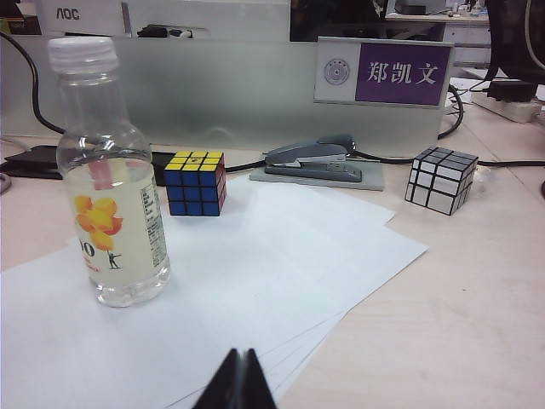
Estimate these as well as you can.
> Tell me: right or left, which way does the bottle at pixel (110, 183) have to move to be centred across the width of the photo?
right
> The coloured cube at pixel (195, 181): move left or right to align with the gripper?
right
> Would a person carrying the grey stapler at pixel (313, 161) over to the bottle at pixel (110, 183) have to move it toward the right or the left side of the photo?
left
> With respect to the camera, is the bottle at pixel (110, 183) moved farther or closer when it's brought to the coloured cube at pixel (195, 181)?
farther
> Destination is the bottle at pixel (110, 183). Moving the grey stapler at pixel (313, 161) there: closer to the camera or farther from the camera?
closer
